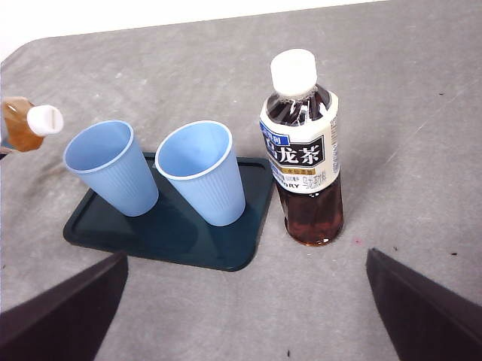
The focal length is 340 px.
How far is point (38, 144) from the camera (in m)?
0.407
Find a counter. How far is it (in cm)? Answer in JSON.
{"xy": [421, 97], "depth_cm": 46.9}
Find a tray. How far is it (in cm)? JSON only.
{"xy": [189, 244], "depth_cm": 40.1}
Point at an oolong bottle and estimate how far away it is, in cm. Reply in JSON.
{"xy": [303, 150], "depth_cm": 25.3}
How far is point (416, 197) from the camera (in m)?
0.376
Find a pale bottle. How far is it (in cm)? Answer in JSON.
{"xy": [29, 125], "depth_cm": 38.2}
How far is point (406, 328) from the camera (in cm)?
9.7
